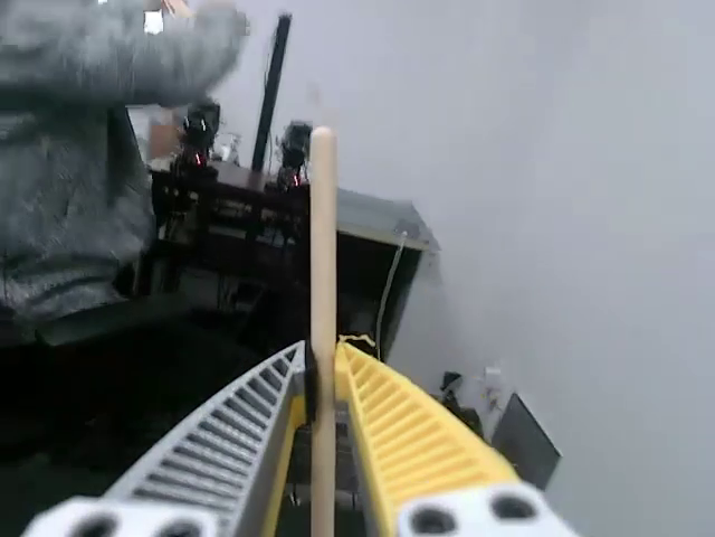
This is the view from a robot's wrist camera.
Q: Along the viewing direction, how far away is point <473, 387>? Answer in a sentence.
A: In camera coordinates, point <473, 387> has a depth of 144.8 centimetres.
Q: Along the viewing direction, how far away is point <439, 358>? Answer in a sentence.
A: In camera coordinates, point <439, 358> has a depth of 159.1 centimetres.
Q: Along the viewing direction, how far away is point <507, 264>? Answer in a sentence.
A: In camera coordinates, point <507, 264> has a depth of 136.6 centimetres.
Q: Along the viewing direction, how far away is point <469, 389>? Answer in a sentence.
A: In camera coordinates, point <469, 389> has a depth of 146.0 centimetres.
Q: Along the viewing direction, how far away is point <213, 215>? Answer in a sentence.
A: In camera coordinates, point <213, 215> has a depth of 118.6 centimetres.
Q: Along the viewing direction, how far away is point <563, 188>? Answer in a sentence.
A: In camera coordinates, point <563, 188> has a depth of 120.1 centimetres.
